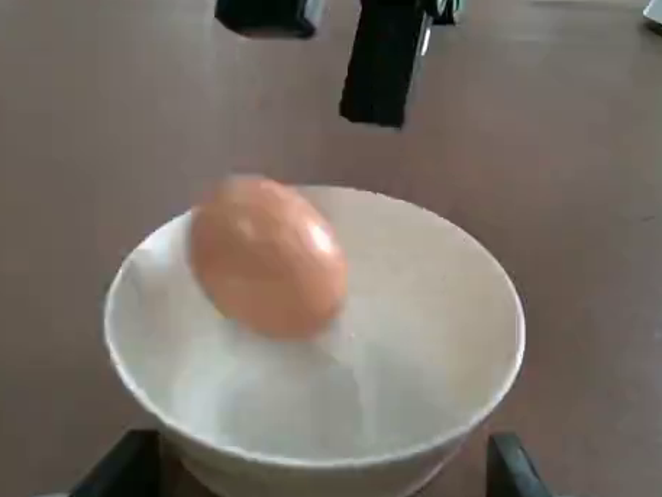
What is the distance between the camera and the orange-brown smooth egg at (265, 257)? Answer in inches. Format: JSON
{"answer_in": 6.6}
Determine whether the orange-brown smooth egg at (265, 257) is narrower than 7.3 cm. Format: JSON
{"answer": true}
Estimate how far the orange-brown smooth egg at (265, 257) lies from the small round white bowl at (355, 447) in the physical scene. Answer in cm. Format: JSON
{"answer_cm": 6.3}
